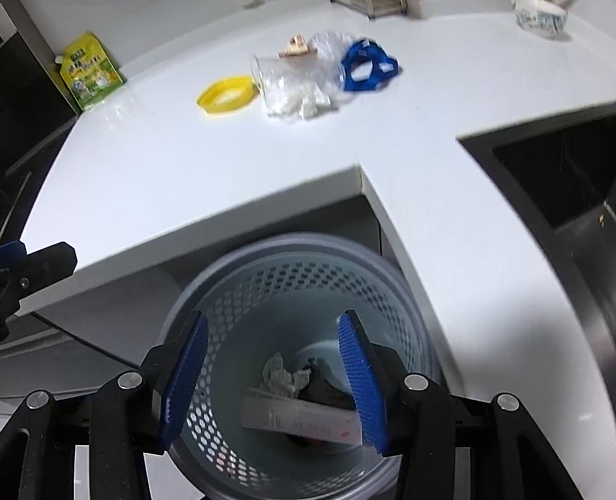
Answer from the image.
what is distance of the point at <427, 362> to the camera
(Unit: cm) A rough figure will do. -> 23 cm.
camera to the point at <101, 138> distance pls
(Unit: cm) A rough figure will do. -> 45 cm.
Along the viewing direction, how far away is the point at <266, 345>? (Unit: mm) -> 455 mm.
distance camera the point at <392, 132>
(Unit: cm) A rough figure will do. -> 28 cm.
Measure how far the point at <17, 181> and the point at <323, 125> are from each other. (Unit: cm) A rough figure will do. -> 71 cm.
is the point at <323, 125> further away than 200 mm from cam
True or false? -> True.
